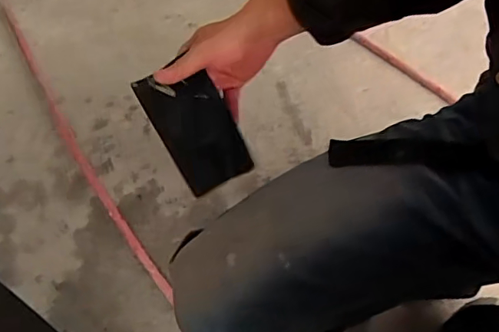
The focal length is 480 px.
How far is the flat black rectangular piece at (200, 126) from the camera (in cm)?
49.0
